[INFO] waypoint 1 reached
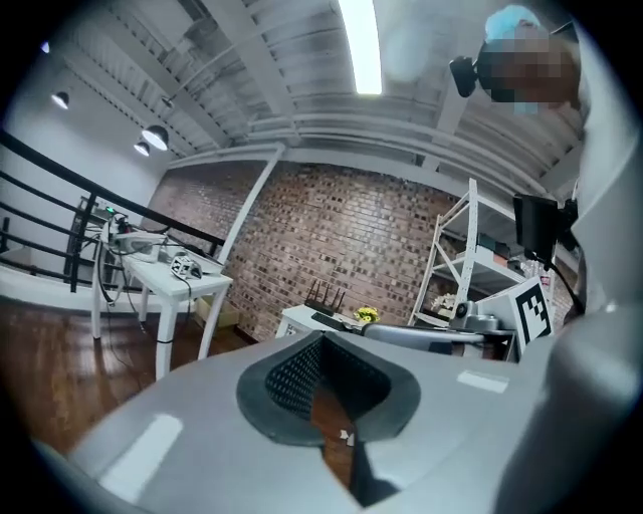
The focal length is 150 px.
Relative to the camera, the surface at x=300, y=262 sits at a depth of one hundred fifty-five centimetres.
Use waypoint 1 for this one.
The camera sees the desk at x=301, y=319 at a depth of eighty-six centimetres.
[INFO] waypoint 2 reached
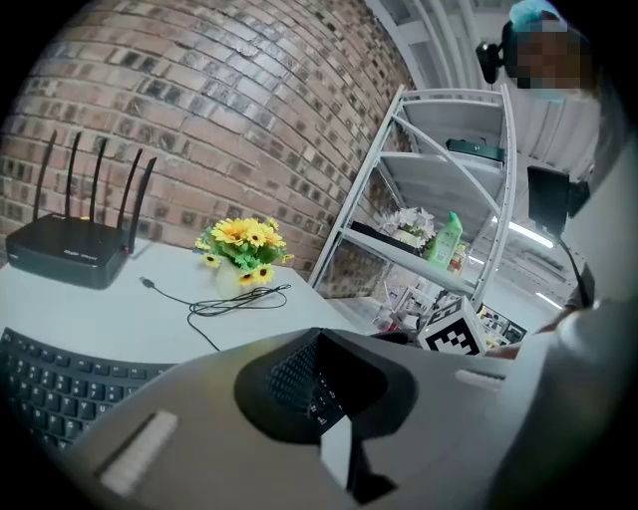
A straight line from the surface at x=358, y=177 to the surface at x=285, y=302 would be sixty centimetres long.
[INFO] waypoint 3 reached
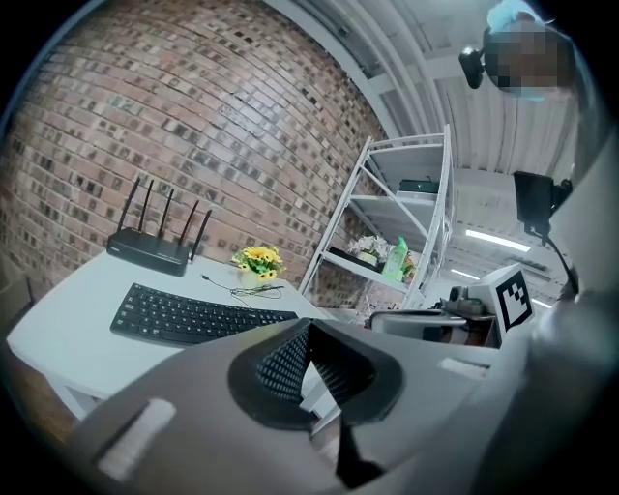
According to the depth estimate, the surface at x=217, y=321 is twenty-five centimetres from the camera.
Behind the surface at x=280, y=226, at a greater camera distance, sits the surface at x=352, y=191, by twenty-four centimetres.
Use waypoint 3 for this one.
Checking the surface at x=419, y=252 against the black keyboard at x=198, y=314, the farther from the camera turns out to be the surface at x=419, y=252.
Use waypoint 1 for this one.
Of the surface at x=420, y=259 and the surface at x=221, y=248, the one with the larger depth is the surface at x=221, y=248.
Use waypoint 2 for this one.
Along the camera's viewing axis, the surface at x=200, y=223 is thirty-seven centimetres out.
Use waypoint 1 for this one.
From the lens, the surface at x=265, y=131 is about one hundred seventy-four centimetres away.
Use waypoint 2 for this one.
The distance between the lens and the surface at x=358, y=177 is sixty-three centimetres.
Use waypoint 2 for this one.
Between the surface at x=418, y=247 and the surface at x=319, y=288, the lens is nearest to the surface at x=418, y=247.
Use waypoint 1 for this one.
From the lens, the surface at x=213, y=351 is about one hundred eight centimetres away.
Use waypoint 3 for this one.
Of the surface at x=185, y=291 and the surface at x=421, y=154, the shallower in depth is the surface at x=185, y=291.
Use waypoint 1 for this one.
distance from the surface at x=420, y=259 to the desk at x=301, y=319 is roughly one hundred eighteen centimetres
